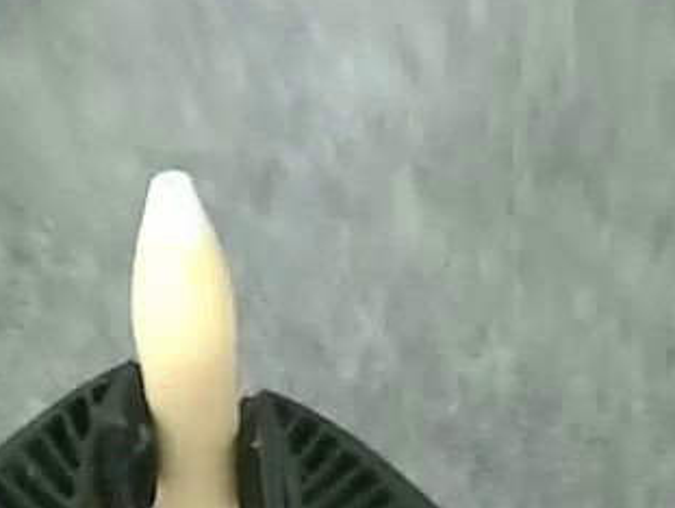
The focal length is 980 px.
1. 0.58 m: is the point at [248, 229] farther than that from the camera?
no
